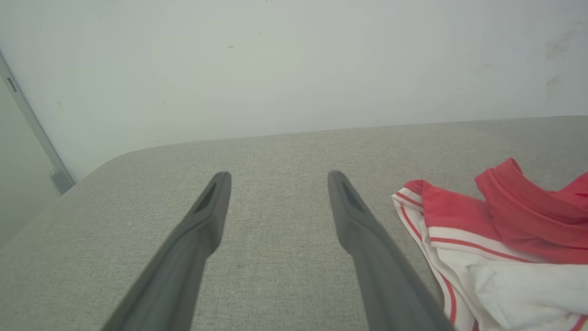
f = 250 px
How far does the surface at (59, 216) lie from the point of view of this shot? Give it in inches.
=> about 13.2 in
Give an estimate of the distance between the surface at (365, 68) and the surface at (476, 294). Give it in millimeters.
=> about 574 mm
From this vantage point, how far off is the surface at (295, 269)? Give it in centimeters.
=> about 22.8 cm
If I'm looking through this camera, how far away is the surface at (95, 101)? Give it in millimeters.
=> about 659 mm
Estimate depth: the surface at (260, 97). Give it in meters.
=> about 0.658 m
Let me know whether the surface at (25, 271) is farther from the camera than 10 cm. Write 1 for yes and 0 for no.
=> 1
